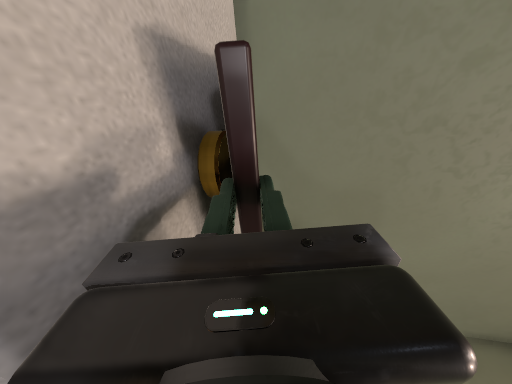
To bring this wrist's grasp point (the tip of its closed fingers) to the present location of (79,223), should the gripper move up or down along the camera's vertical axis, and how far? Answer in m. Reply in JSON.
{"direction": "down", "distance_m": 0.019}

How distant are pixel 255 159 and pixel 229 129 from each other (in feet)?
0.091

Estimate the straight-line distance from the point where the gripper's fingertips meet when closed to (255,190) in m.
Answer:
0.021

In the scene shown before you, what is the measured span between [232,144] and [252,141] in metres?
0.014

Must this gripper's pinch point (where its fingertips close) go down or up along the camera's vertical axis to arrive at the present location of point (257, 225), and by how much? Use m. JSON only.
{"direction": "down", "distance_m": 0.036}

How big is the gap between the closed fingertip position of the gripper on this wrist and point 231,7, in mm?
291

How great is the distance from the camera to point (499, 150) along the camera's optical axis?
0.354m

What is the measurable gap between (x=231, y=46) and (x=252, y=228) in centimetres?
13.2

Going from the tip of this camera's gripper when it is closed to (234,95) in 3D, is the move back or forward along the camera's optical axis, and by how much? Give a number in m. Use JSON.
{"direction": "back", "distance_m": 0.054}

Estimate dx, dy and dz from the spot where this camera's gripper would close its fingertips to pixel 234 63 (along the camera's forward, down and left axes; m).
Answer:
(-0.062, -0.067, 0.005)

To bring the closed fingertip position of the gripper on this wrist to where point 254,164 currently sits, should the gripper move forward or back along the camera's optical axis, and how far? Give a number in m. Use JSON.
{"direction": "back", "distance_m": 0.030}

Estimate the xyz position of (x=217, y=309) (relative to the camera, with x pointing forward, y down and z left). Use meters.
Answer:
(0.050, 0.033, 0.011)

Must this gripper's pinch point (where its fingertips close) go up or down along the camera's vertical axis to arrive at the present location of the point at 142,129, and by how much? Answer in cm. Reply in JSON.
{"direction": "up", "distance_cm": 3.4}

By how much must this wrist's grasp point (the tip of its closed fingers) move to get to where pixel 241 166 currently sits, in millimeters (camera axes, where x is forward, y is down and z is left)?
(-30, -14, 3)

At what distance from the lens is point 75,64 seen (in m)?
0.078

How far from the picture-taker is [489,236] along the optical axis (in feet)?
1.470

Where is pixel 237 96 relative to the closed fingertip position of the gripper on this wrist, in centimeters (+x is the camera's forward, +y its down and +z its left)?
(-5.4, -5.3, 0.4)

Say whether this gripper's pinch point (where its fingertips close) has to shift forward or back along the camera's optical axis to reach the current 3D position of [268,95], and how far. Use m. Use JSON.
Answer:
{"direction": "forward", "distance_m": 0.210}

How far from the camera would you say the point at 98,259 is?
0.293 feet

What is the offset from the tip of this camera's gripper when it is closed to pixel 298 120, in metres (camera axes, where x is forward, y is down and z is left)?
(0.225, -0.149, -0.099)
